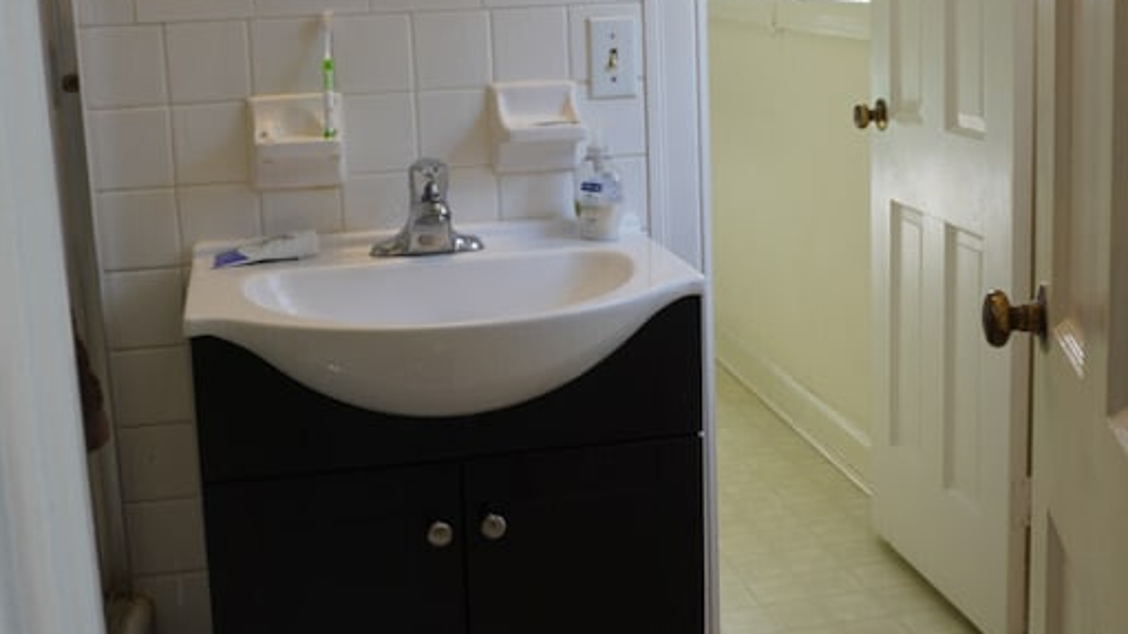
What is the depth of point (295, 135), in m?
2.145
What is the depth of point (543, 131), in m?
2.227
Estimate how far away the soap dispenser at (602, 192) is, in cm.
217.4
